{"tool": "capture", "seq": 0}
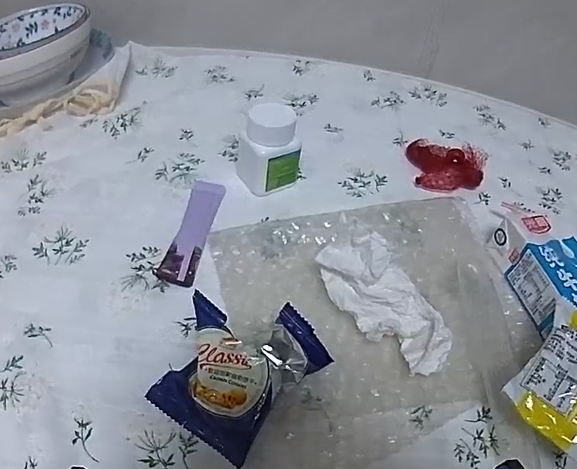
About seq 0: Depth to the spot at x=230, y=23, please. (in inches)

21.4 inches

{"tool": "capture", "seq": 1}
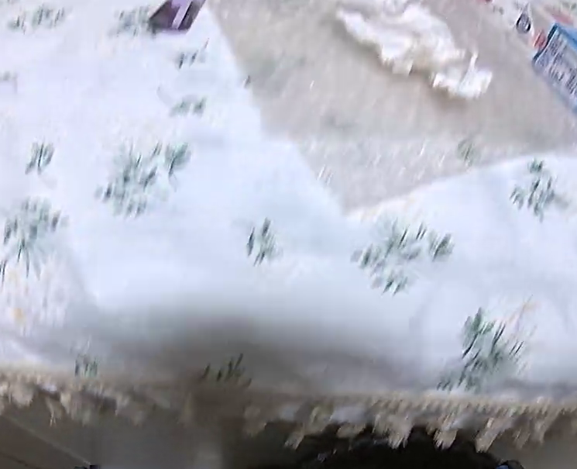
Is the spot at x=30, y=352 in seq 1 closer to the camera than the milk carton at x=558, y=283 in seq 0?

Yes

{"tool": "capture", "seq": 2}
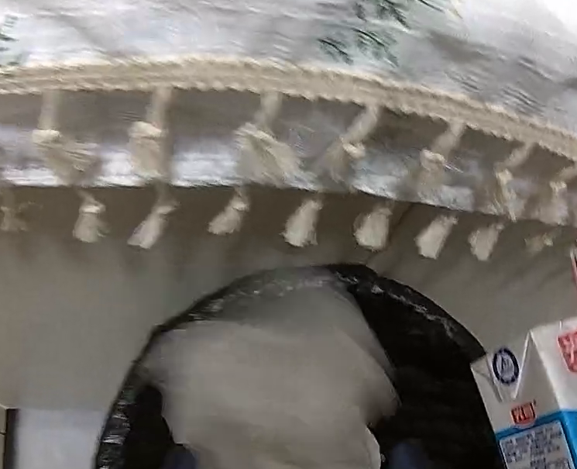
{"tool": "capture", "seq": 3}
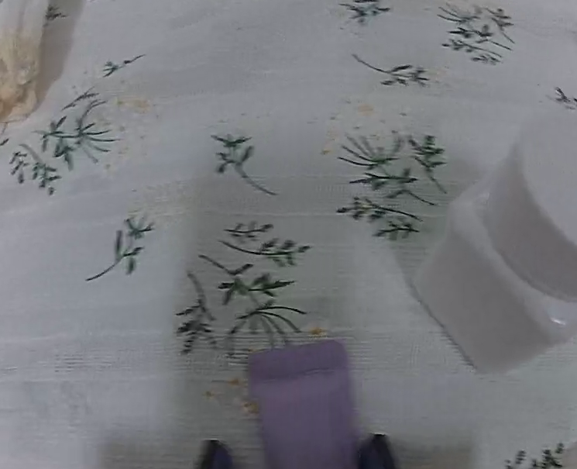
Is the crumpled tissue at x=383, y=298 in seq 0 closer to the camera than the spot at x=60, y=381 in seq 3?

No

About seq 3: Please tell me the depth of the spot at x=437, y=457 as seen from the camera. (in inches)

4.6 inches

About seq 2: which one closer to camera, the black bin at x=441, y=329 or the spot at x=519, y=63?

The spot at x=519, y=63

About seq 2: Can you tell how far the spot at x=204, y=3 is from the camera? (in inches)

4.4 inches

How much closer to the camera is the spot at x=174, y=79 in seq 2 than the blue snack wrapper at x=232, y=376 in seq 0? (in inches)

5.3 inches

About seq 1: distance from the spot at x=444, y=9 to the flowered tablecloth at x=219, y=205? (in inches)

10.9 inches

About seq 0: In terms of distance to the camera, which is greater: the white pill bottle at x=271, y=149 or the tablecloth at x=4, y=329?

The white pill bottle

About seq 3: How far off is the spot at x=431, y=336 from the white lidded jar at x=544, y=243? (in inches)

2.4 inches

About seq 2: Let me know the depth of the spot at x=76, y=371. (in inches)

19.4 inches

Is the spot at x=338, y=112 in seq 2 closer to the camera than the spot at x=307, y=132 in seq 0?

Yes

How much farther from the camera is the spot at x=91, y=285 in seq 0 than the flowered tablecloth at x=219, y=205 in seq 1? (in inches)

4.9 inches

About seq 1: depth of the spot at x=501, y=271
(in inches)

7.6 inches

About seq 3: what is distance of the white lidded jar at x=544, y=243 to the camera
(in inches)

3.1 inches

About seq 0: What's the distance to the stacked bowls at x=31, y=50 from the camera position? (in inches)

15.7 inches

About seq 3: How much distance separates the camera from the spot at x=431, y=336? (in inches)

5.2 inches

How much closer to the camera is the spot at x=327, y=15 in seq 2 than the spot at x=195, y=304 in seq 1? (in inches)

2.2 inches

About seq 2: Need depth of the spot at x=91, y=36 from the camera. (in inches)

4.3 inches

